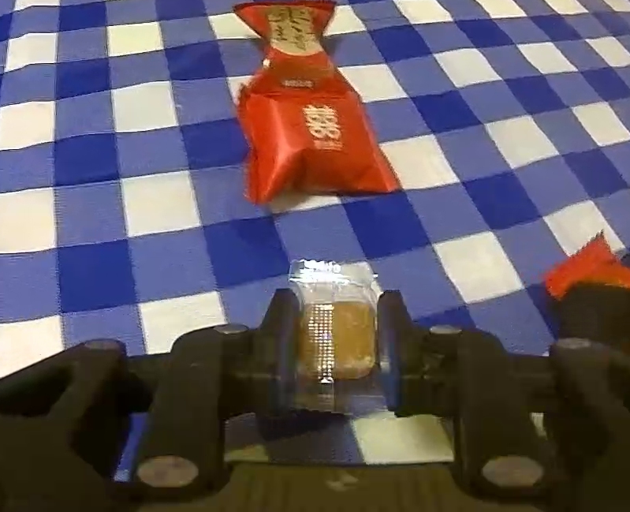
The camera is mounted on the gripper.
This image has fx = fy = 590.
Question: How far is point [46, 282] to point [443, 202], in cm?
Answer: My estimate is 15.5 centimeters.

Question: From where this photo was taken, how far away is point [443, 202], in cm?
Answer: It's about 23.4 centimeters away.

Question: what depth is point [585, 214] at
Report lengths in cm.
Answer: The depth is 23.6 centimeters.

